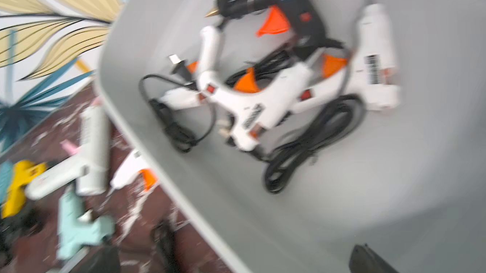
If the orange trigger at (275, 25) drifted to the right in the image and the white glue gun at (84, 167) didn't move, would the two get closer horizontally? no
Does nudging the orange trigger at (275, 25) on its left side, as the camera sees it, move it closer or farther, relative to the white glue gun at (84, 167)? farther
